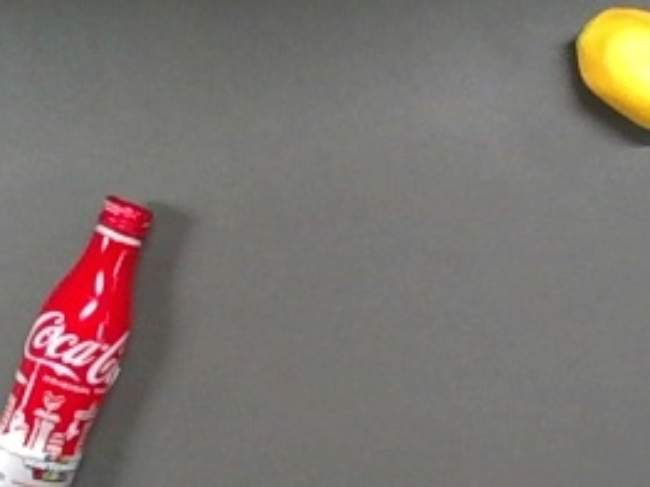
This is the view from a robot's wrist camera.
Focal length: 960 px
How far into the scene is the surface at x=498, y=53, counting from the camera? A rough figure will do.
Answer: ~57 centimetres
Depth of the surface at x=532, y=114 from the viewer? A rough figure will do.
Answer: ~57 centimetres
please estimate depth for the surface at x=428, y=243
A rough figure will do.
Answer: ~57 centimetres
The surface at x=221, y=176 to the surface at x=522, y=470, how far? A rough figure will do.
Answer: ~26 centimetres
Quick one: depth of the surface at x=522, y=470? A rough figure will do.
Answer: ~57 centimetres
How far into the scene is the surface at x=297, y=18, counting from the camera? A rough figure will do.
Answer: ~58 centimetres
